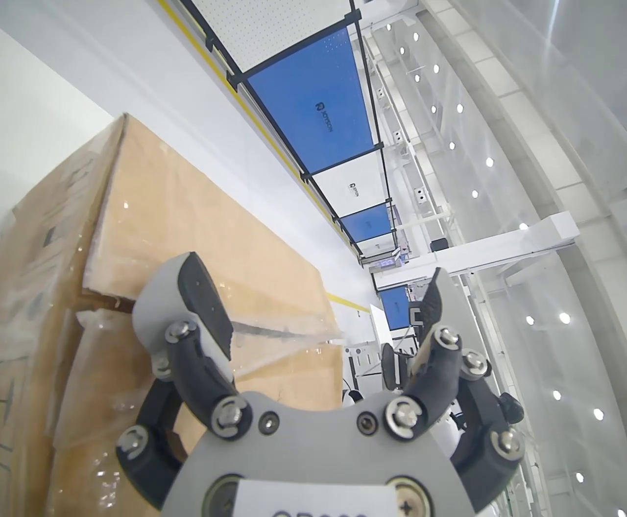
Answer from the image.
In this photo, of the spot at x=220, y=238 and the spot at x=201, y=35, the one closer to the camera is the spot at x=220, y=238.
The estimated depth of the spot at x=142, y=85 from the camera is 1.08 m.
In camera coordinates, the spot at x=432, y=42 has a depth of 7.24 m.
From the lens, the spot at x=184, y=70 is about 1.42 m away.
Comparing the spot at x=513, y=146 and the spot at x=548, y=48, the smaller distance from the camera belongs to the spot at x=548, y=48.
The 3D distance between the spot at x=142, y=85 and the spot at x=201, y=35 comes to 1.04 m.
